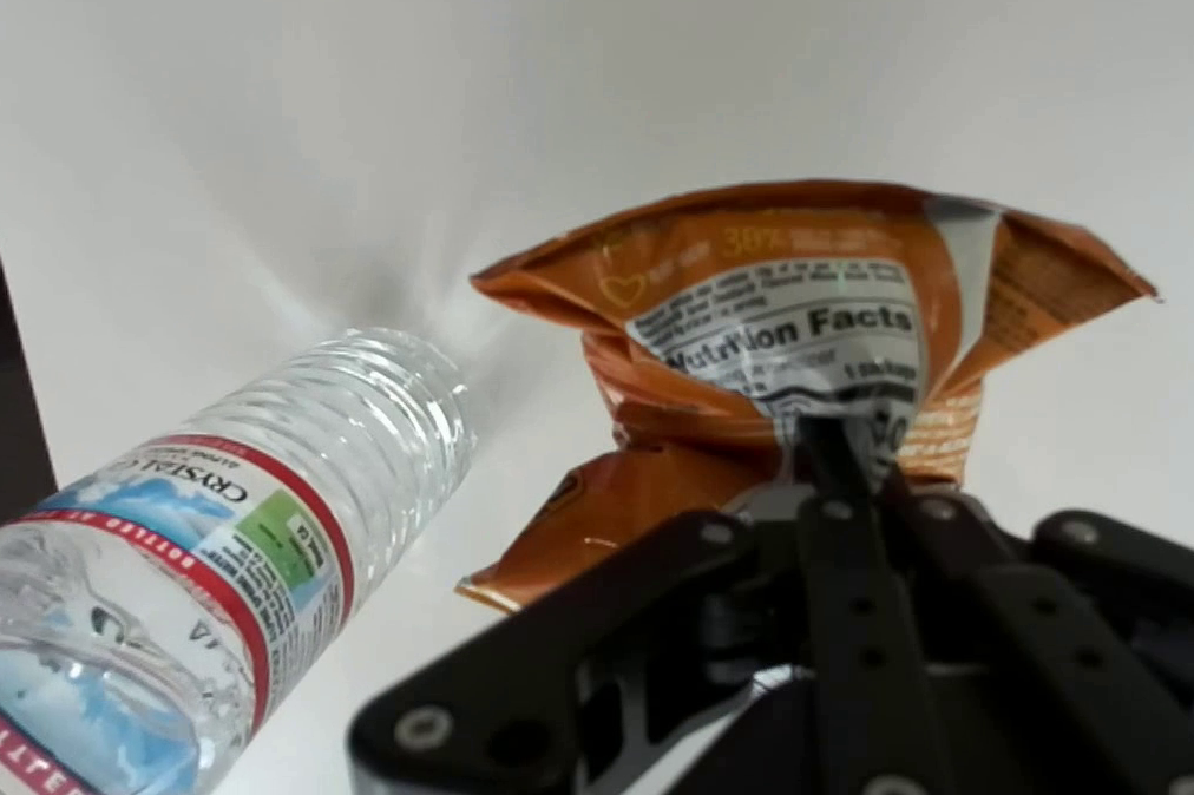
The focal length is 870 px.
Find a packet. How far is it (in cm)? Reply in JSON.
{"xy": [775, 301], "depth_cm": 14.3}
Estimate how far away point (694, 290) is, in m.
0.15
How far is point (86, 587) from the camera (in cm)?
14.3
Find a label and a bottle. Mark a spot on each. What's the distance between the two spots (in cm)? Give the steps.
Label: pixel (183, 554), depth ~ 15.6 cm
Bottle: pixel (136, 613), depth ~ 14.6 cm
Difference across the image ~ 0.8 cm
Depth difference = 15.6 - 14.6 = 1.0 cm
Straight-line distance = sqrt(difference across the image**2 + depth difference**2) = sqrt(0.8**2 + 1.0**2) = 1.3 cm
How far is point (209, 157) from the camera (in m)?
0.27
